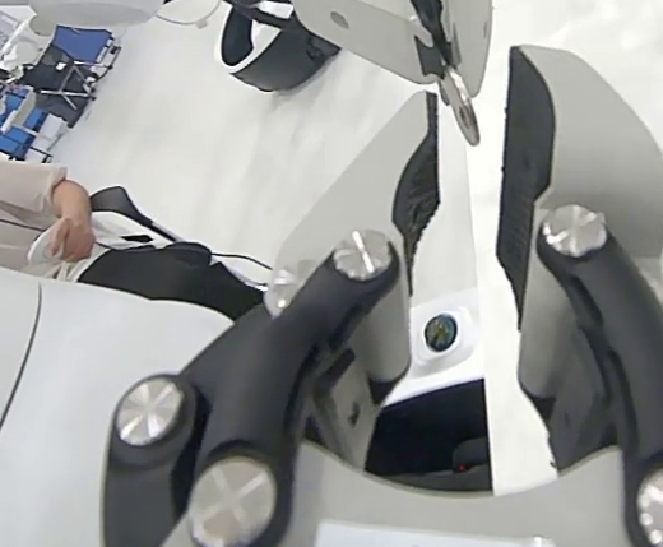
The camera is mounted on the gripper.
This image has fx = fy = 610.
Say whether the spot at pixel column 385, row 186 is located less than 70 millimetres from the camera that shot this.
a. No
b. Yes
a
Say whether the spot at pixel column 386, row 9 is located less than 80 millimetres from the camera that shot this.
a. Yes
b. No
b
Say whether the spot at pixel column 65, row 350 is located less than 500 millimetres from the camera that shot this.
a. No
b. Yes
b
